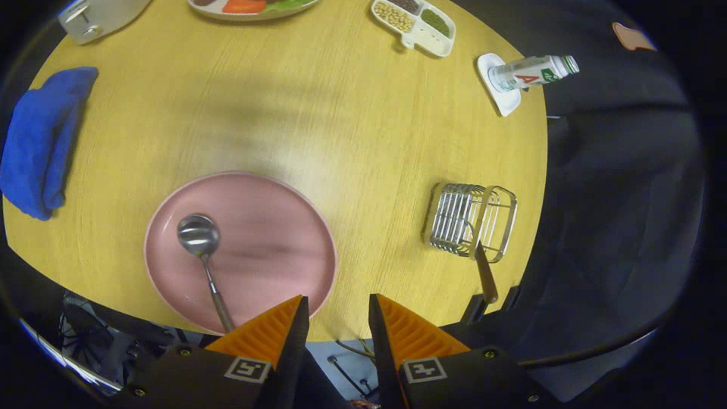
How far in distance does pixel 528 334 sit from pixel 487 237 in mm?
887

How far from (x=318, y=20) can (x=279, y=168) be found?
0.26 metres

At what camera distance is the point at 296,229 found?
26.3 centimetres

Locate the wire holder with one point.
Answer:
[469, 219]

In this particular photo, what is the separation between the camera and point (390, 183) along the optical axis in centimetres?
32.3

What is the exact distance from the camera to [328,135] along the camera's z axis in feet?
0.92

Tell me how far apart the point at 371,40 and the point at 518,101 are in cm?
38.2

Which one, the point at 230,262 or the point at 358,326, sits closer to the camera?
the point at 230,262

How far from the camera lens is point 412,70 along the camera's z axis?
0.33 metres

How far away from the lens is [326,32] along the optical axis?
0.26 m

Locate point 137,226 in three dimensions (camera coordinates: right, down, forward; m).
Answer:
(-0.253, 0.030, 0.193)

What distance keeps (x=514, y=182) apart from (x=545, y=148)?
24.8 cm

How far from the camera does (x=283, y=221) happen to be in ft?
0.84

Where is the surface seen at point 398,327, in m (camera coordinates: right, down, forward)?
(0.018, 0.067, 0.105)

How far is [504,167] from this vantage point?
1.466 feet

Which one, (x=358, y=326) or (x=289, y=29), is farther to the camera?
(x=358, y=326)

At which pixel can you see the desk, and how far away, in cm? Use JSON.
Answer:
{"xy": [308, 110], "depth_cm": 26.8}

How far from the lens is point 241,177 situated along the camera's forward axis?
220mm
